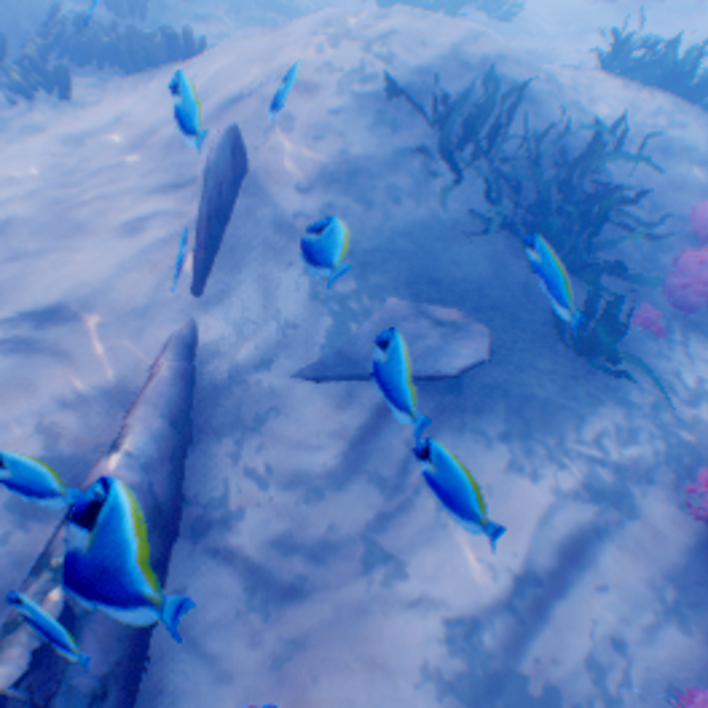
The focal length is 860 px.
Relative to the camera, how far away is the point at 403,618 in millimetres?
6541

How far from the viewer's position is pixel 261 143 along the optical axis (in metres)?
9.32

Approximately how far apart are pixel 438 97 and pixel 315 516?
546cm

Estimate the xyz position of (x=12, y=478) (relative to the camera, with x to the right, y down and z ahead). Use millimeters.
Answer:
(-1769, 642, 4233)

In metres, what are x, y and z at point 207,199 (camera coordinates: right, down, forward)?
(-1.37, -1.41, 7.76)

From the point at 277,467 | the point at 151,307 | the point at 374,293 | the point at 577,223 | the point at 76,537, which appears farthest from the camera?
the point at 577,223

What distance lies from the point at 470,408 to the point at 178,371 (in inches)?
103

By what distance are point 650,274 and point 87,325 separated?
6163 millimetres

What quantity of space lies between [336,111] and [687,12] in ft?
52.7

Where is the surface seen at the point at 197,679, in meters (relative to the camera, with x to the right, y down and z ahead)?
(-1.14, 2.32, 5.98)

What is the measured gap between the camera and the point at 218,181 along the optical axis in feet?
26.1

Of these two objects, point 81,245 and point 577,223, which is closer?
point 81,245

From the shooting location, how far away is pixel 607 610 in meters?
6.99

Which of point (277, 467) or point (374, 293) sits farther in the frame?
point (374, 293)

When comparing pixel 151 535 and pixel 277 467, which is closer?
pixel 151 535

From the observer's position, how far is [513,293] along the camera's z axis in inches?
353

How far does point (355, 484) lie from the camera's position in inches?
279

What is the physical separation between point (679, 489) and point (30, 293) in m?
6.16

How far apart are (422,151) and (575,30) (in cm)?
1376

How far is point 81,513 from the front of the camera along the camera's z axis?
328 cm

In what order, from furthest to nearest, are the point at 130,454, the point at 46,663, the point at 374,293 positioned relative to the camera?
the point at 374,293, the point at 130,454, the point at 46,663

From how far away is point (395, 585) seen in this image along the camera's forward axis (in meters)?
6.68

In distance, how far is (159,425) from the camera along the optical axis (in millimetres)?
6785
